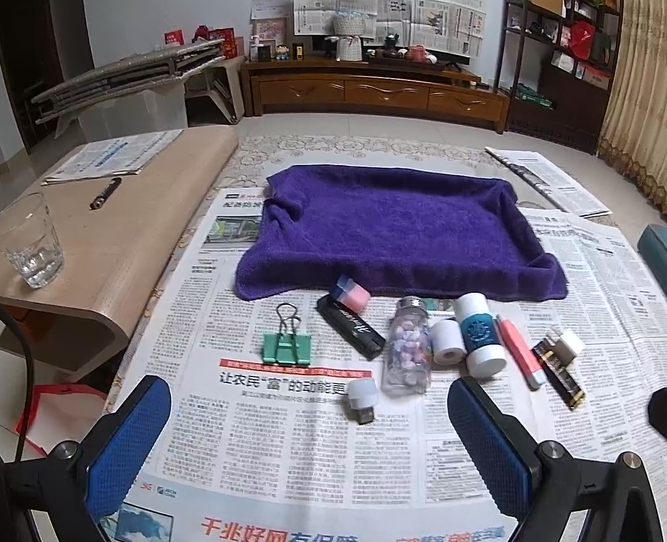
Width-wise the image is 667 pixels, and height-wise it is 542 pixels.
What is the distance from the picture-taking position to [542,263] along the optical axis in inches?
13.37

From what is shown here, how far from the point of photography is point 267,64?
182.9 centimetres

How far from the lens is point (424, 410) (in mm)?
251

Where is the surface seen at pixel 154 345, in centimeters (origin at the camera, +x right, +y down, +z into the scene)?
(-17.4, 7.2, 28.4)

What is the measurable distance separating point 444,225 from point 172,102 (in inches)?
59.05

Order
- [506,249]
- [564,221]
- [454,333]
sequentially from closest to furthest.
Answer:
1. [454,333]
2. [506,249]
3. [564,221]

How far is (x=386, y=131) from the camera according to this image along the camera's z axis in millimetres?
1870

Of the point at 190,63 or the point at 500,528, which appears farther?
the point at 190,63

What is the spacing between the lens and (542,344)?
0.286m

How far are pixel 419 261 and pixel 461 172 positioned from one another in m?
0.335

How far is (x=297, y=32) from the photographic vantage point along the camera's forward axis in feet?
5.808

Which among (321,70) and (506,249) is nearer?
(506,249)

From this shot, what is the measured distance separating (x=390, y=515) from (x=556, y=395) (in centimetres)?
19.6

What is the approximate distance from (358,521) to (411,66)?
2.271 meters

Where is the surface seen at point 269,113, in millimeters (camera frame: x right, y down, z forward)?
(-425, -1100, 2093)

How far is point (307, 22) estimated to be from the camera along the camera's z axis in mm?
1724

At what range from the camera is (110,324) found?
0.885ft

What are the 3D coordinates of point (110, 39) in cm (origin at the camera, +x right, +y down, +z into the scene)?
(-182.6, -201.7, 180.8)

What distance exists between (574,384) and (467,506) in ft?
0.539

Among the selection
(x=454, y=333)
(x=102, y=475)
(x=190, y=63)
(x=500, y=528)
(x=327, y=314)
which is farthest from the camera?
(x=190, y=63)

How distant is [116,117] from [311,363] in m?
1.590

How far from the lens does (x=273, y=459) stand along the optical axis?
21.7cm

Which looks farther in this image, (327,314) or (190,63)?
(190,63)
